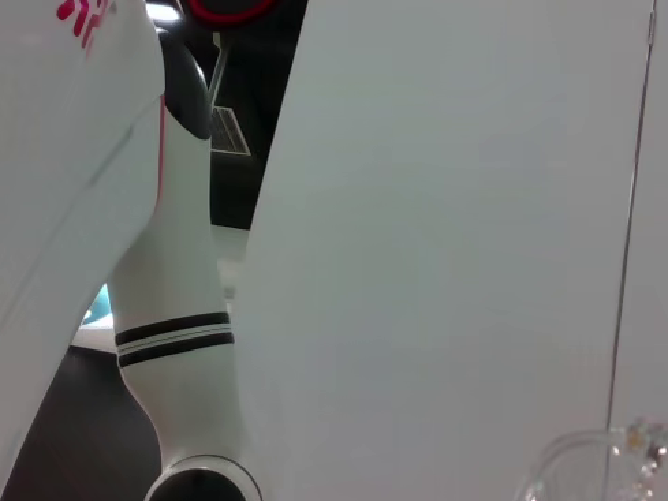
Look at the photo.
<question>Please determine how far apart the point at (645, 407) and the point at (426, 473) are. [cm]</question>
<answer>About 19.6 cm.</answer>
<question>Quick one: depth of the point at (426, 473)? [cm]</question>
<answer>About 72.6 cm.</answer>
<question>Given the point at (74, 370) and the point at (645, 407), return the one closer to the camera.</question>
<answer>The point at (645, 407).</answer>
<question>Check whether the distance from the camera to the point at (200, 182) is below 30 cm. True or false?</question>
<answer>False.</answer>
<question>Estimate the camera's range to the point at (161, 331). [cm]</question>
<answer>About 45.1 cm.</answer>
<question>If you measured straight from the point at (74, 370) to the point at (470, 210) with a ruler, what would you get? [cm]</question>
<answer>About 482.2 cm.</answer>
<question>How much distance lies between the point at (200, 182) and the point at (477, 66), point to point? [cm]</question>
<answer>About 47.6 cm.</answer>
